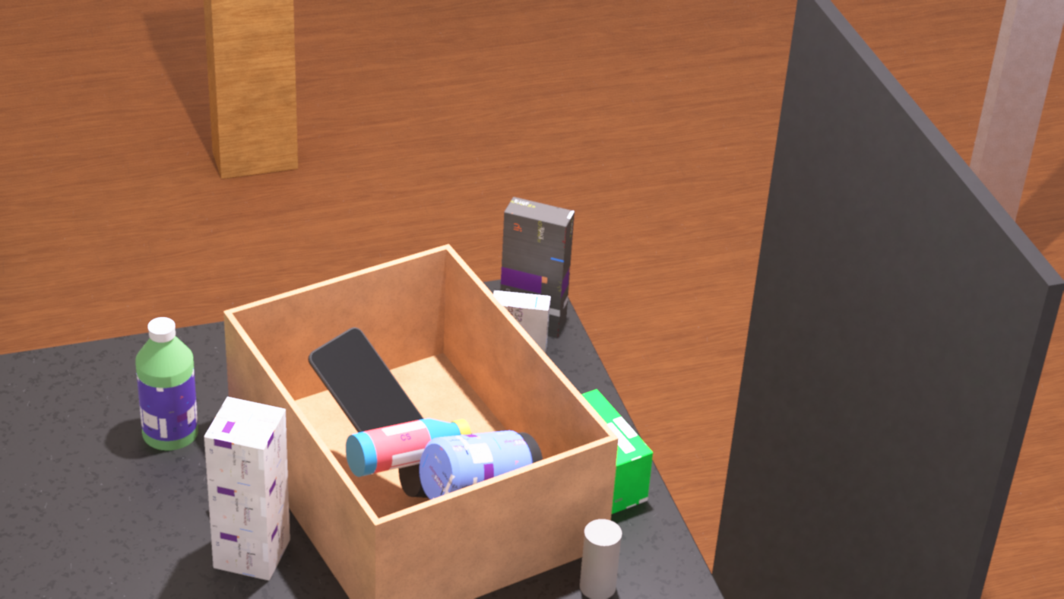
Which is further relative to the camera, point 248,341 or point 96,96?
point 96,96

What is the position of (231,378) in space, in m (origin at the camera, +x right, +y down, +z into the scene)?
(-0.361, 0.094, 2.403)

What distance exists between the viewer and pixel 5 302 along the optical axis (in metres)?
3.867

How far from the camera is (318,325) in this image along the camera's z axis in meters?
2.435

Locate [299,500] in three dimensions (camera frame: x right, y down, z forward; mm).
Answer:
(-268, 231, 2300)

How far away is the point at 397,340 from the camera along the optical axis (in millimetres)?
2520

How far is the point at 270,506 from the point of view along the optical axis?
7.196ft

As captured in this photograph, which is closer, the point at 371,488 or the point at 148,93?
the point at 371,488

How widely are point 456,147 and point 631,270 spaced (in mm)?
556

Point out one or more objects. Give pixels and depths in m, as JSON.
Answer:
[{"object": "bottle", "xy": [166, 388], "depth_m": 2.350}, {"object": "jar", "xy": [473, 459], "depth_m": 2.179}]

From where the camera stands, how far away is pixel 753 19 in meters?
4.868

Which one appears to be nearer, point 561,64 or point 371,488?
point 371,488

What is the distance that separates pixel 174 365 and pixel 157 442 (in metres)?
0.117

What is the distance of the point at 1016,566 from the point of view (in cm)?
343.7

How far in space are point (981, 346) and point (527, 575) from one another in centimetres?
57.4

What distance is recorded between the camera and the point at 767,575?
2.999 m

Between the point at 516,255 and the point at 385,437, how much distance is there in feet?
1.348

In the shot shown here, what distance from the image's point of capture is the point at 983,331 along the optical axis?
223.6cm
